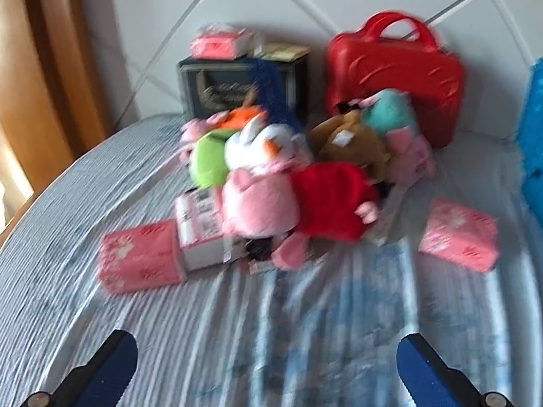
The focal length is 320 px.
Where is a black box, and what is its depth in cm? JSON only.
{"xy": [214, 84], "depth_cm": 54.5}
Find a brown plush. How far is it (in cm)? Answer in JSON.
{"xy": [357, 145], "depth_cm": 40.9}
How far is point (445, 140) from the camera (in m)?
0.540
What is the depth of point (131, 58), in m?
0.693
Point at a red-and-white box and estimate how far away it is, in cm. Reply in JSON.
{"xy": [137, 258], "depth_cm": 36.6}
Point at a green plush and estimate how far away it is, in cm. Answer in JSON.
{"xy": [392, 113], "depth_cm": 44.0}
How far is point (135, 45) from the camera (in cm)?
66.9
